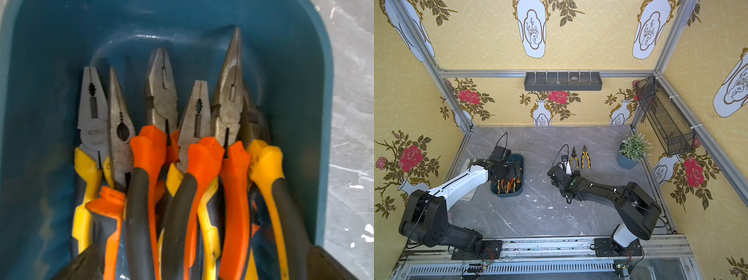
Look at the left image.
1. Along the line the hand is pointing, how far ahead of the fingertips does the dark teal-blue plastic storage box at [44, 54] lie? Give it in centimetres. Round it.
6 centimetres.
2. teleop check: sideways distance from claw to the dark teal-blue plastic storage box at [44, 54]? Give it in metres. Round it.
0.08 metres left or so.
